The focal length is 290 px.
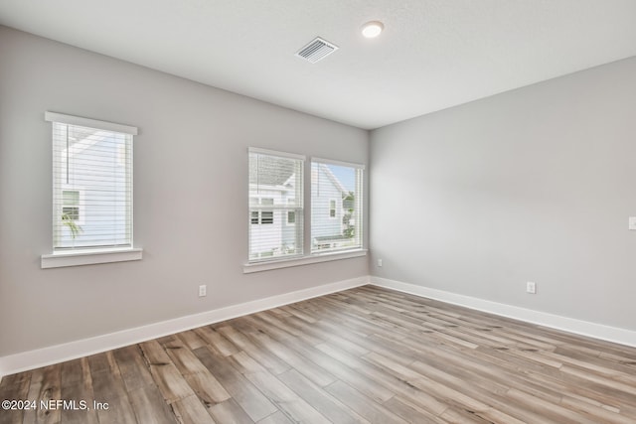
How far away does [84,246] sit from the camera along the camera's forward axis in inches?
101

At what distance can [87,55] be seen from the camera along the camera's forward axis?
2.58 m

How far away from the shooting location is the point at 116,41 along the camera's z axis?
2.45 metres

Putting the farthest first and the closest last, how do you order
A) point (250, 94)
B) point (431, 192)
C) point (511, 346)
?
point (431, 192), point (250, 94), point (511, 346)

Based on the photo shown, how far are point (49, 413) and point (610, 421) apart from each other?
11.3ft

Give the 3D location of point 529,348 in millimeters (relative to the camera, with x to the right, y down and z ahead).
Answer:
(1951, 1258, 2654)

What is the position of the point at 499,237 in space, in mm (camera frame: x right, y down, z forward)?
(2232, 318, 3535)

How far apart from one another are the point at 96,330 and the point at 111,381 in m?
0.67

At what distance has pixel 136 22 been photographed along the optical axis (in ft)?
7.25

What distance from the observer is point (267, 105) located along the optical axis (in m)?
3.77

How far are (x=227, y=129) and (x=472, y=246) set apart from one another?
3.44 m

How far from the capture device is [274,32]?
91.4 inches

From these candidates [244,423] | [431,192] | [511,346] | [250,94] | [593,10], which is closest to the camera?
[244,423]

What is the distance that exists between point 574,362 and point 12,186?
4776 millimetres

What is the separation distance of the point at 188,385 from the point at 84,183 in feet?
6.42

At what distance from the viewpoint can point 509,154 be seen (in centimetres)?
345

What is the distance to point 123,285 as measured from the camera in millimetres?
2727

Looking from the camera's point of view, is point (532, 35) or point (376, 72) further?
point (376, 72)

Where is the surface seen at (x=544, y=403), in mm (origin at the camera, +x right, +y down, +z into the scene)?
(1484, 1259, 1886)

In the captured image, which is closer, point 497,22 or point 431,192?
point 497,22

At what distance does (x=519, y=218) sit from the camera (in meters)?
3.38

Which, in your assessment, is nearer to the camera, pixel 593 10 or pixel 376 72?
pixel 593 10

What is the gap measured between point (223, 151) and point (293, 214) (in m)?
1.28
